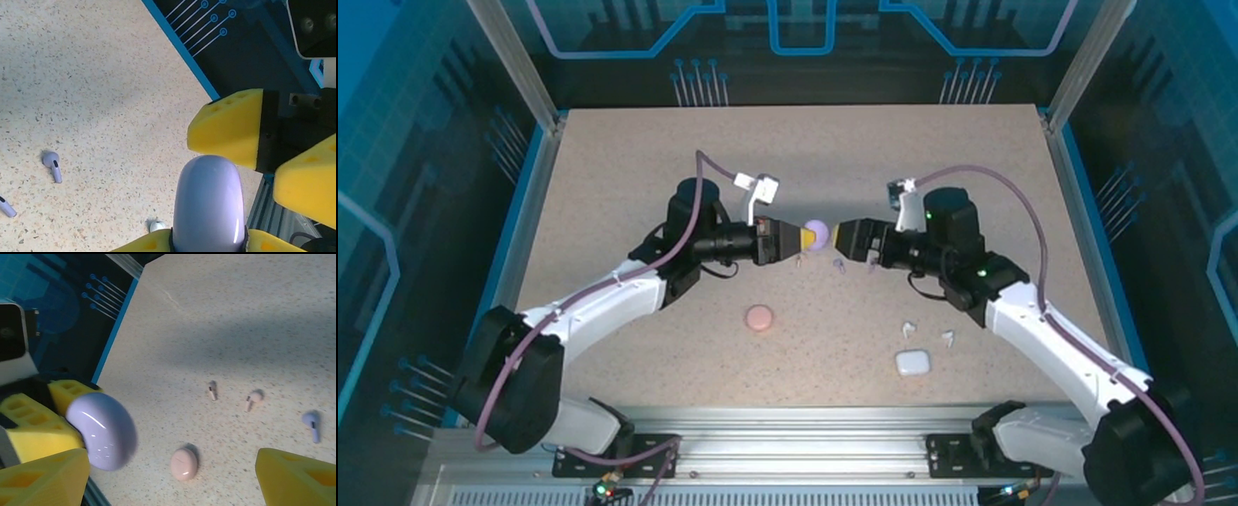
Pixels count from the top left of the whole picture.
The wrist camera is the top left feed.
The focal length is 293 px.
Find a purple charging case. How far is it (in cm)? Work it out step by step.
Position in the image: (208, 216)
Edge pixels: (172, 235), (244, 235)
Span in pixels = 244 − 172 = 72 px
Real span ≈ 1.9 cm
Distance from the camera = focal length × real span / span in pixels = 293 × 1.9 / 72 = 7.7 cm
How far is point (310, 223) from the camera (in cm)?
76.8
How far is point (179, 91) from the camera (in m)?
0.567
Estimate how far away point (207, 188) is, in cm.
7.9
